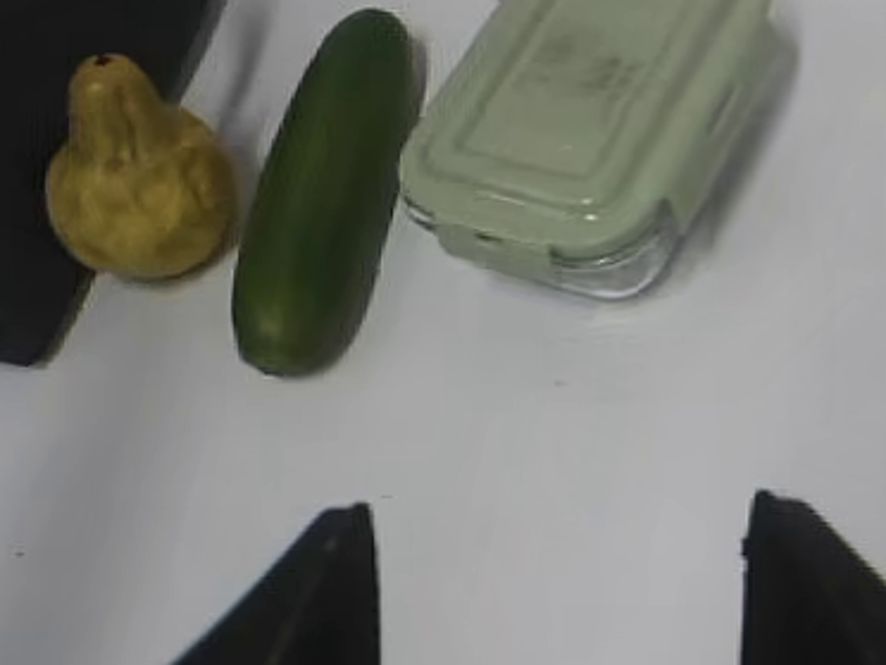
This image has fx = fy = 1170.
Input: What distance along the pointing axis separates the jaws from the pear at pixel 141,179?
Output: 33.3 cm
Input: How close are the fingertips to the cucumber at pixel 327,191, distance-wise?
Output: 34.4 cm
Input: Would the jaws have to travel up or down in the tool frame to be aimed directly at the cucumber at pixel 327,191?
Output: down
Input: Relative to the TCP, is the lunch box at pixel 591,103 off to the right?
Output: yes
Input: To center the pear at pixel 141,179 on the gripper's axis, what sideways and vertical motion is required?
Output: left 15.0 cm / down 5.5 cm
